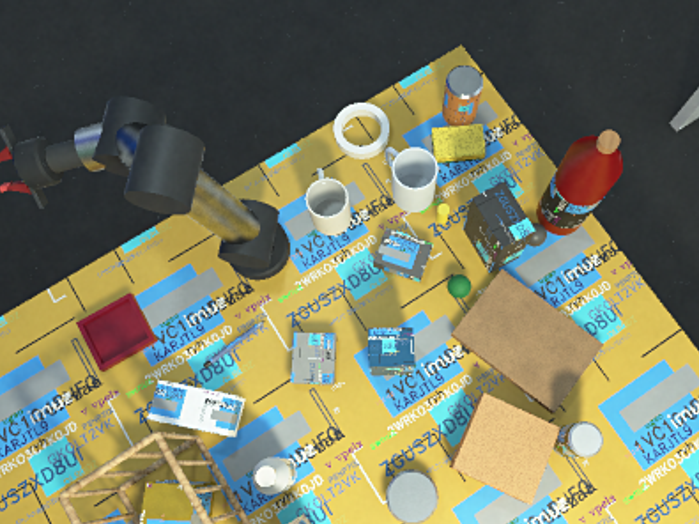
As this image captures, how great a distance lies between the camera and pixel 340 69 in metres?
2.076

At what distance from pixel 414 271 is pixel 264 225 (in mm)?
274

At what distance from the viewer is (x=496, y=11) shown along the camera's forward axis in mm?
2099

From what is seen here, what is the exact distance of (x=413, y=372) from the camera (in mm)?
1192

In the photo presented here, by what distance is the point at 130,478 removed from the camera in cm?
119.6

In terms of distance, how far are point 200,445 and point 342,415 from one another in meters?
0.241

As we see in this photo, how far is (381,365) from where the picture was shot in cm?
110.2

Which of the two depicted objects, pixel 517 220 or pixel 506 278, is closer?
pixel 517 220

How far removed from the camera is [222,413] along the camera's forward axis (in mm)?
1158

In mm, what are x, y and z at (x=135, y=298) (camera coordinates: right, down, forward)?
(-380, 65, 1286)

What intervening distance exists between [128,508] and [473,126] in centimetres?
89.5

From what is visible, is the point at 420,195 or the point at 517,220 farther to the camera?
the point at 420,195

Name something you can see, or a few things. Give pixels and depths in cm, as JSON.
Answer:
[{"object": "tray", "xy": [117, 331], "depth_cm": 127.1}, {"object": "bottle", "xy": [581, 183], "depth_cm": 104.9}, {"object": "can", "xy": [411, 496], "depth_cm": 113.4}]

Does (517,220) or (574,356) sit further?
(574,356)

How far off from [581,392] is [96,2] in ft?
5.998

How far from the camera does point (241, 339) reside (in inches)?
49.10

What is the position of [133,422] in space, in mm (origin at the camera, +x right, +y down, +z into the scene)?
(-367, 273, 1230)

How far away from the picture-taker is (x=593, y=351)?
118.8cm
